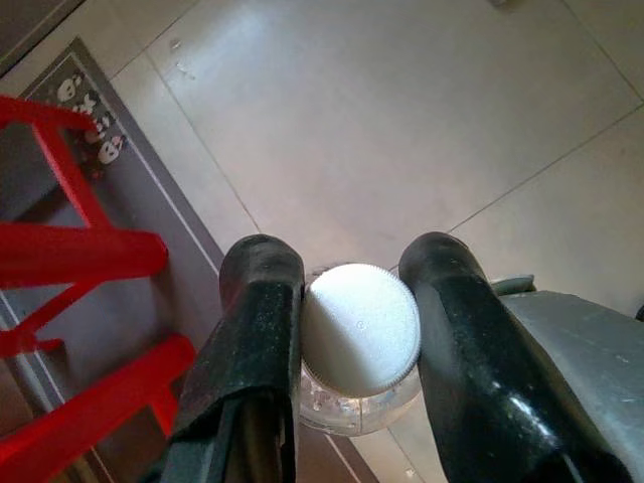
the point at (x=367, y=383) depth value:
3.0 in
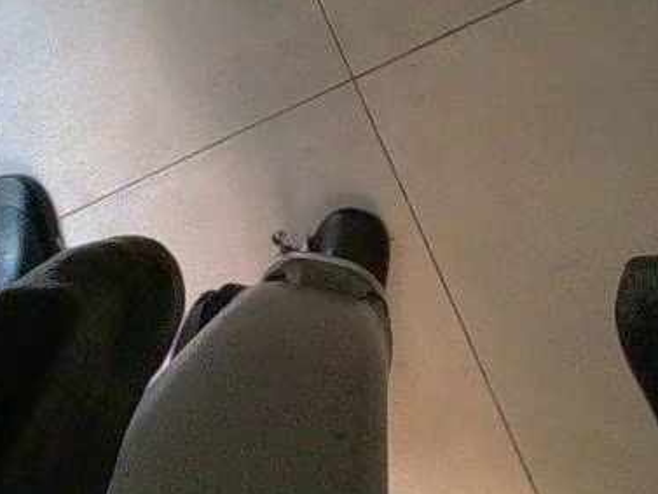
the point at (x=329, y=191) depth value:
24.1 in
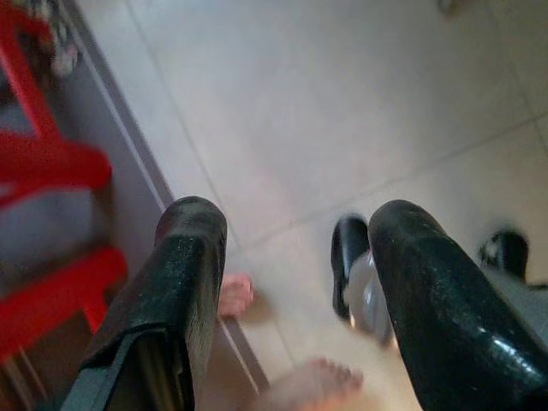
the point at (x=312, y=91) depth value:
25.0 in
